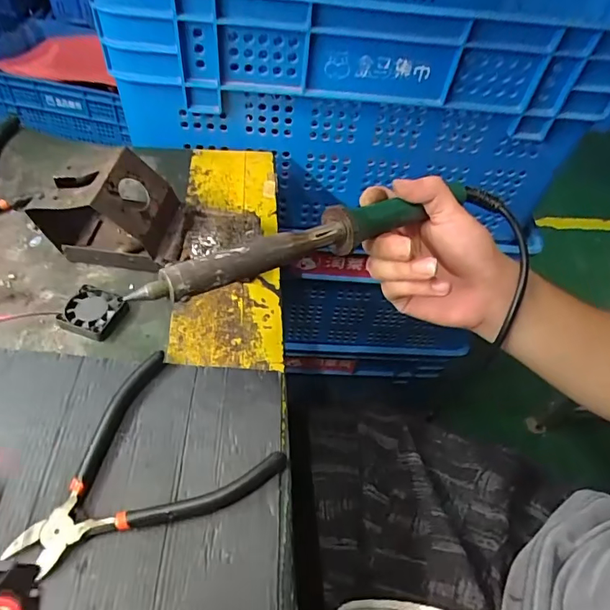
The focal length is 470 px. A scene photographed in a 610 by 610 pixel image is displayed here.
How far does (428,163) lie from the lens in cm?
58.8

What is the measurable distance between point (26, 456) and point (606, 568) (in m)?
0.399

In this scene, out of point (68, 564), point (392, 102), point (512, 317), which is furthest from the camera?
point (392, 102)

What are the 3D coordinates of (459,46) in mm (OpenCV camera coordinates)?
(152, -254, 466)

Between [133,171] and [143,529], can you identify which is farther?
[133,171]

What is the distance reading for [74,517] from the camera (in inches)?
10.97

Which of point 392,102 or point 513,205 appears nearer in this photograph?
point 392,102

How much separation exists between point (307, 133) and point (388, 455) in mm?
366

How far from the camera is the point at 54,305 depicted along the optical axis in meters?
0.383

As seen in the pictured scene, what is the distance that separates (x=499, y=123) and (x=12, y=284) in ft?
1.705

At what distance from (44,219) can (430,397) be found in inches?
37.43

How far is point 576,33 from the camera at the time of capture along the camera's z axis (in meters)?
0.454

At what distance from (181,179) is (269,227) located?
0.119 m

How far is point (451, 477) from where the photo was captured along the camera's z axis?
1.426 feet

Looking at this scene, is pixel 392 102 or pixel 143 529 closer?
pixel 143 529

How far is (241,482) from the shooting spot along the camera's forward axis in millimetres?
298

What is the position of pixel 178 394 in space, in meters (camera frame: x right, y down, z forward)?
(-0.091, 0.065, 0.343)

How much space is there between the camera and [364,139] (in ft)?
1.830

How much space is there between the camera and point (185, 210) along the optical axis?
16.95 inches

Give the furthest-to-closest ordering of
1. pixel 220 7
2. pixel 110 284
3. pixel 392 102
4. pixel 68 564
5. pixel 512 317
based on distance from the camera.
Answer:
pixel 392 102, pixel 220 7, pixel 110 284, pixel 512 317, pixel 68 564

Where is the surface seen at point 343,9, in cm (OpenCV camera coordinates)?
(3.6, -27.5, 44.1)

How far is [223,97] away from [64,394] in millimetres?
346

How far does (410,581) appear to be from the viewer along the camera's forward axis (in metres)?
0.375
